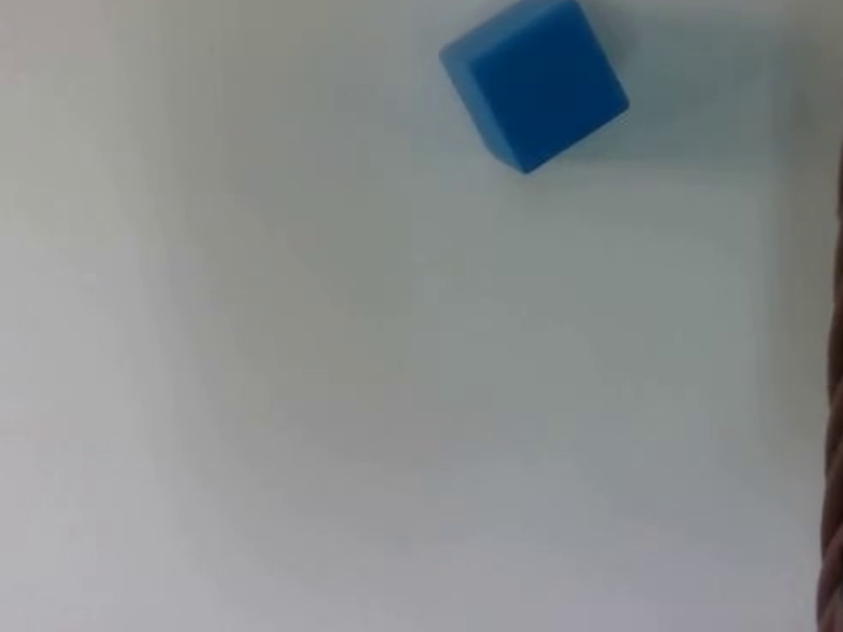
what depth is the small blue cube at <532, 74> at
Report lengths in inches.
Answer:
The distance from the camera to the small blue cube at <532, 74> comes out to 9.3 in.
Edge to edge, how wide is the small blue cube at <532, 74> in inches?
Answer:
A grasp on the small blue cube at <532, 74> requires a jaw opening of about 1.4 in.
